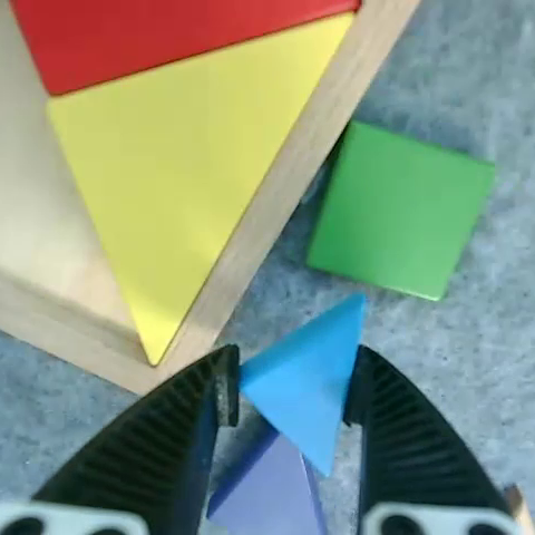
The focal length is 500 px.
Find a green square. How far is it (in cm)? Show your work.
Location: (399, 211)
Endpoints: (325, 191), (471, 236)
Span in pixels = sqrt((471 - 325)^2 + (236 - 191)^2) = 153 px
Real span ≈ 3.6 cm
Distance from the camera = focal length * real span / span in pixels = 500 * 3.6 / 153 = 11.8 cm
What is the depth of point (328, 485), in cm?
16.0
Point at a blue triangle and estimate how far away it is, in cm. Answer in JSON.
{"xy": [308, 373], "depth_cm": 11.0}
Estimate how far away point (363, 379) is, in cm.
10.7
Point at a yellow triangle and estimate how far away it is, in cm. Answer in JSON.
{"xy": [175, 167], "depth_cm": 11.5}
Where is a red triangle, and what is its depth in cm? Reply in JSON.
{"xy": [164, 33], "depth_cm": 10.4}
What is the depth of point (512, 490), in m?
0.157
